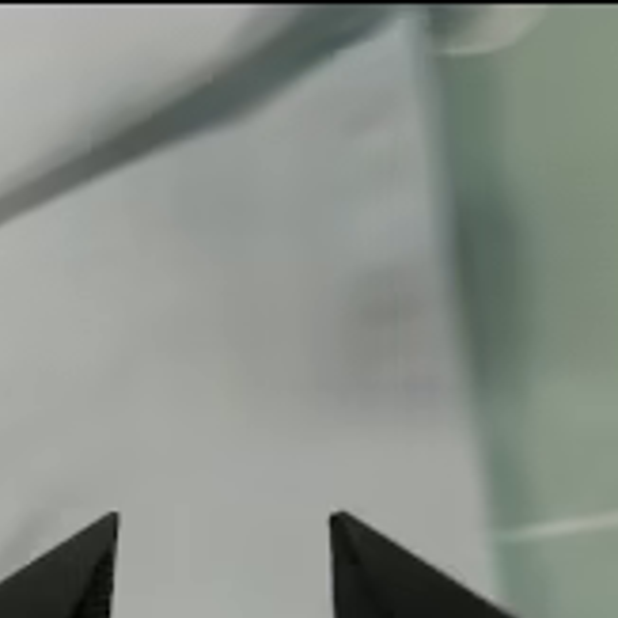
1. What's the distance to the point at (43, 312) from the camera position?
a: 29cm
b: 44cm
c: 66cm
a
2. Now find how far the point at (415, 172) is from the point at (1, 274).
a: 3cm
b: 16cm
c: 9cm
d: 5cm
b
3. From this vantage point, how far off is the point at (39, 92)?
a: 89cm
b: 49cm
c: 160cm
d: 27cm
d
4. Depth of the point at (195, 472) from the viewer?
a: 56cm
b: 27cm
b
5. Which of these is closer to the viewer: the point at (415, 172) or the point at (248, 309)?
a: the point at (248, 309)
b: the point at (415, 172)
b
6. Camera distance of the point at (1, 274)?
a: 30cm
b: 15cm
a
